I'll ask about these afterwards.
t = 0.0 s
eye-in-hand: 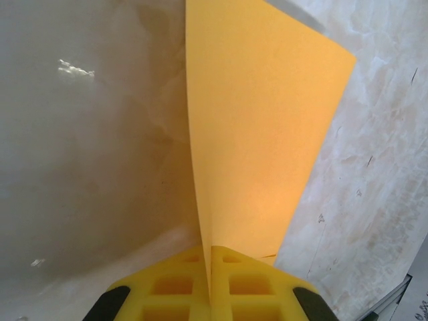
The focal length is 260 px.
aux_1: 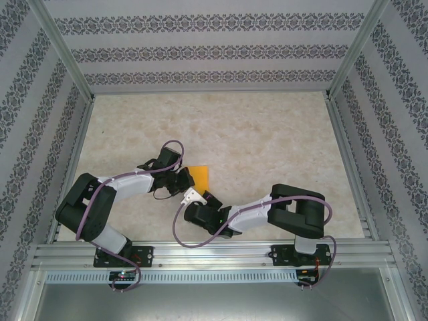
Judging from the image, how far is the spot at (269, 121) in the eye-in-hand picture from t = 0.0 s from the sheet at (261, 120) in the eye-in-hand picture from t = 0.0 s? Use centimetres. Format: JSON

{"result_cm": 0.5}

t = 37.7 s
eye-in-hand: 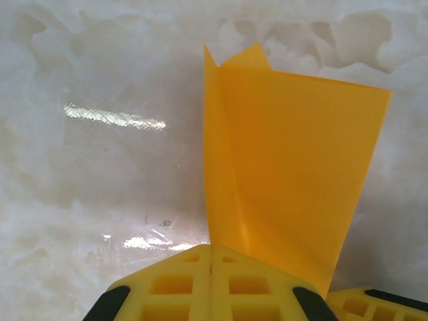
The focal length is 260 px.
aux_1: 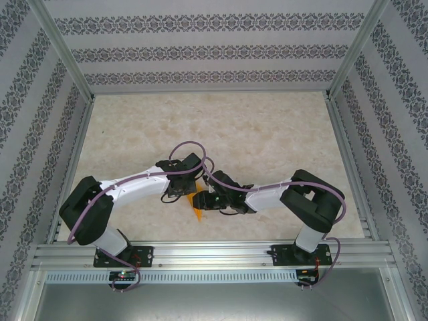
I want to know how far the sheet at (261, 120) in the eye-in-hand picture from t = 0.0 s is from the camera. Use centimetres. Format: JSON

{"result_cm": 11.4}

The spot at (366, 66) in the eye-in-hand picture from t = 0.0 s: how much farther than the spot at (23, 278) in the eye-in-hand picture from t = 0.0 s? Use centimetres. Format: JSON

{"result_cm": 7.5}

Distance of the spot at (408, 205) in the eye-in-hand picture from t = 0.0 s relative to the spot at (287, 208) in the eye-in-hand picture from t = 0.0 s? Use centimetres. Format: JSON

{"result_cm": 28.4}

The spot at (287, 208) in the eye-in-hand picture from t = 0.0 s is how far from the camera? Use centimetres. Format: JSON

{"result_cm": 15.2}

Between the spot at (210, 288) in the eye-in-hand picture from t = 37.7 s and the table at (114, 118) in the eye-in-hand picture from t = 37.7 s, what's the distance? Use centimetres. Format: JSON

{"result_cm": 9.3}

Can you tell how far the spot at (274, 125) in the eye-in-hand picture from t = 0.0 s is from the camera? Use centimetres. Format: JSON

{"result_cm": 12.0}

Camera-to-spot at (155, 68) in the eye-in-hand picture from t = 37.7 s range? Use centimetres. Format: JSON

{"result_cm": 12.3}

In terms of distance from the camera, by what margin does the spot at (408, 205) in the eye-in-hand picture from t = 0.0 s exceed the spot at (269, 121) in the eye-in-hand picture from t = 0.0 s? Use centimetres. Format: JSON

{"result_cm": 22.1}

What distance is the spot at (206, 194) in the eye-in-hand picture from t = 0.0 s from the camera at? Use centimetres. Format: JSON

{"result_cm": 11.0}

